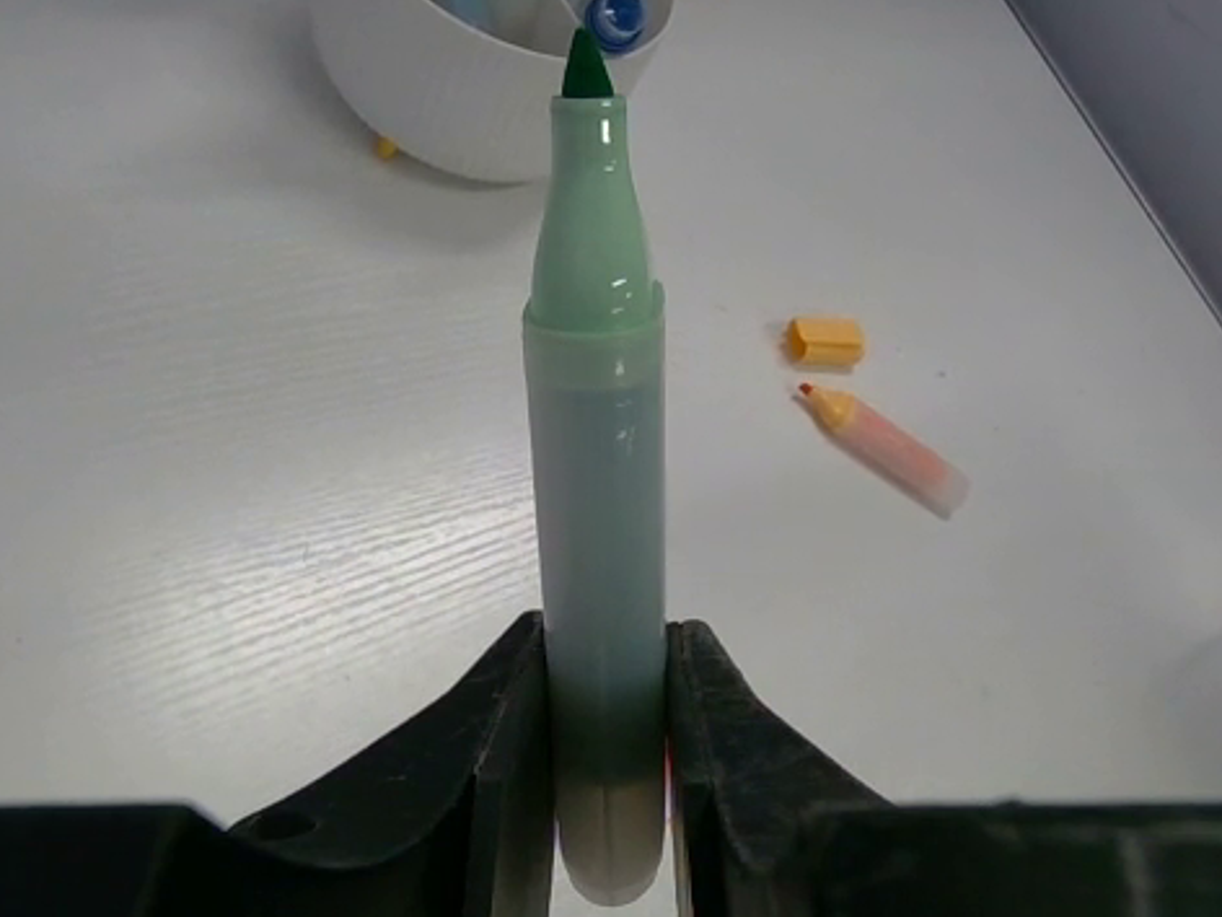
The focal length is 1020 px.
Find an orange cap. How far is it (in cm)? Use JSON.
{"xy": [827, 343], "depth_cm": 51.8}
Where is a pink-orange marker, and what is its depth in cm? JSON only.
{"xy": [894, 449], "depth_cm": 51.1}
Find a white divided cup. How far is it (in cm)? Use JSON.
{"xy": [428, 84], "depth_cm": 41.1}
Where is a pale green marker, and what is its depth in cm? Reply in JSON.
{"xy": [599, 407], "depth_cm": 10.2}
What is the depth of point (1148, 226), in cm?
74.2
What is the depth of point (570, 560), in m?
0.112
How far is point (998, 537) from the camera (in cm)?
53.2
